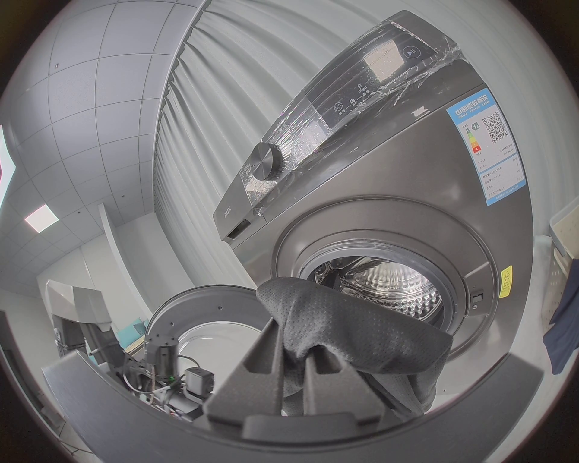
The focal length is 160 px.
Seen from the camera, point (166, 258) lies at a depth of 3245 mm.
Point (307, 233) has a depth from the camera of 269 mm.
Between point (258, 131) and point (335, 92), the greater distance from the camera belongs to point (258, 131).
